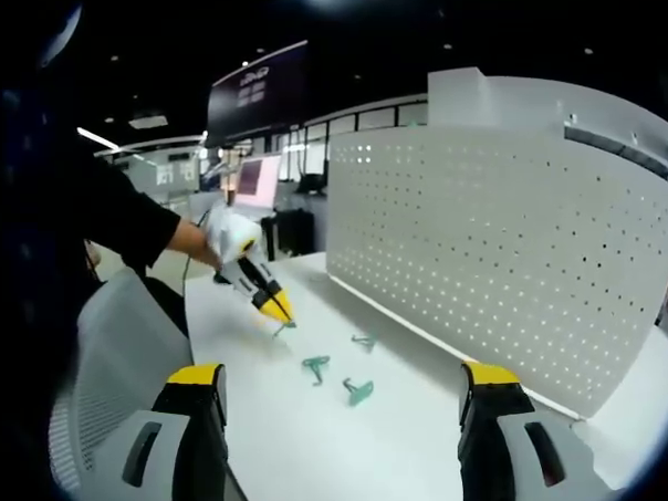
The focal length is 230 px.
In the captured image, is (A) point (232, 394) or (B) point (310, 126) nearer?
(A) point (232, 394)

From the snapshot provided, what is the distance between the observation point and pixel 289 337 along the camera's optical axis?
394 mm

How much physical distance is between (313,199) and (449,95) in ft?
7.005

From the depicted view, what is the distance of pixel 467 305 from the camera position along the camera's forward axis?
1.058 ft

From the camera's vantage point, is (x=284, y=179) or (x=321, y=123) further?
(x=284, y=179)

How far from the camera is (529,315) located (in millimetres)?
235

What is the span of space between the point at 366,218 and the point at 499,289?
295mm

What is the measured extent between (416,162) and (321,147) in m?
5.251

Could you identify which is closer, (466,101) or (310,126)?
(466,101)

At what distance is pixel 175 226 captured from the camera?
322 millimetres

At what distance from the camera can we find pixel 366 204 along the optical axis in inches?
18.73

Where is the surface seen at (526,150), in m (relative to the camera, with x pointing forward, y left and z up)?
(0.206, -0.248, 0.133)

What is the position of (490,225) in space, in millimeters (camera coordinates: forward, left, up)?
(276, -219, 37)

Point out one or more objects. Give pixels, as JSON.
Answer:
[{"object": "green hook", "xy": [285, 325]}]

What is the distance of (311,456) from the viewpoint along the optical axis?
18.5 centimetres

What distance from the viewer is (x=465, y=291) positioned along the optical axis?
1.065 ft

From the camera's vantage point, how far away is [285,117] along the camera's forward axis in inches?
25.98

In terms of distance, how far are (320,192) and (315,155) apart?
301.7cm
